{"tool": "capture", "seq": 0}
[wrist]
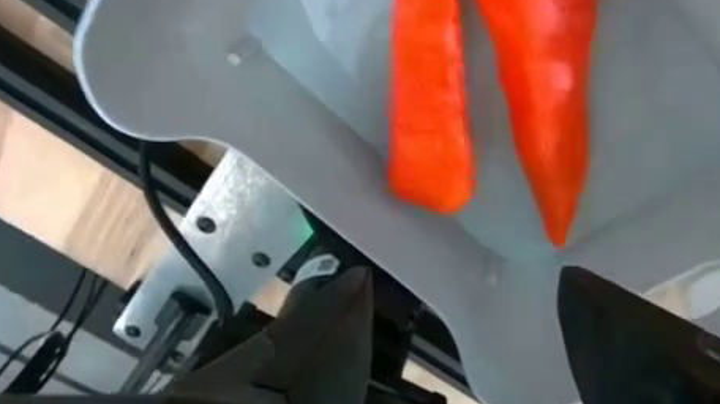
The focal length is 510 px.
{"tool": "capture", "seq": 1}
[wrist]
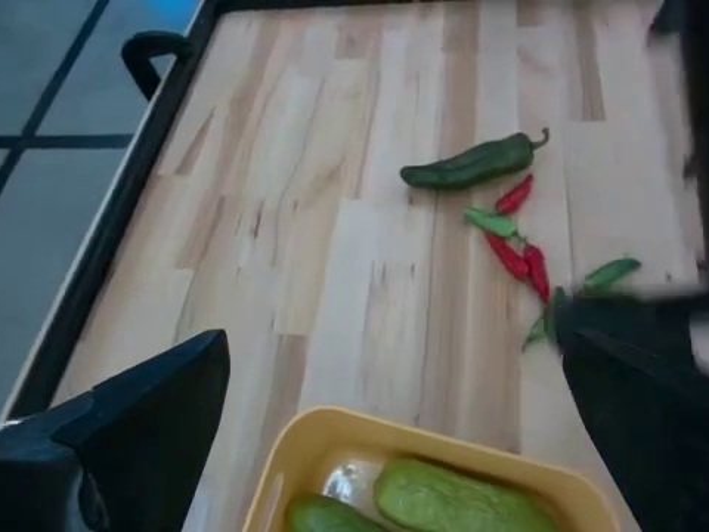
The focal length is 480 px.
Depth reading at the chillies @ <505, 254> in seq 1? 42.6 cm
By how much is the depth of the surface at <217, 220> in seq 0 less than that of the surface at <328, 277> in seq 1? 19.8 cm
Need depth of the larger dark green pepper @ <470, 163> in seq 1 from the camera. 45.7 cm
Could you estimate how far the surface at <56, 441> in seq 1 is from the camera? 6.0 cm
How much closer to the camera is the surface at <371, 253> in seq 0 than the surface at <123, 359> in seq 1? 23.8 cm
